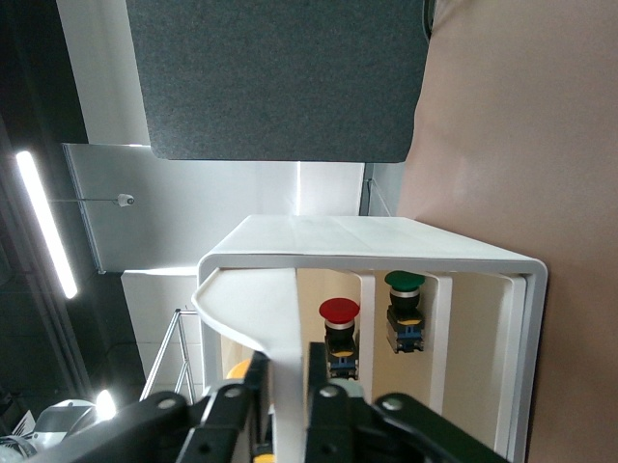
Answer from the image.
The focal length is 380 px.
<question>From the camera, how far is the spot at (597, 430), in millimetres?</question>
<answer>268 mm.</answer>
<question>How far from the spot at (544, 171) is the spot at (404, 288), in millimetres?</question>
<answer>162 mm.</answer>
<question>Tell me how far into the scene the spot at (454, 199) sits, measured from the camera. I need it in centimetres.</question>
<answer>50.3 cm.</answer>
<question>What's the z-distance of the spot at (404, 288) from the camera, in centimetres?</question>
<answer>36.1 cm.</answer>
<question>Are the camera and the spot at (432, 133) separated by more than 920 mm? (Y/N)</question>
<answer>N.</answer>
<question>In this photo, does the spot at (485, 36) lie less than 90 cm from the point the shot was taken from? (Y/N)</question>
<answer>Y.</answer>
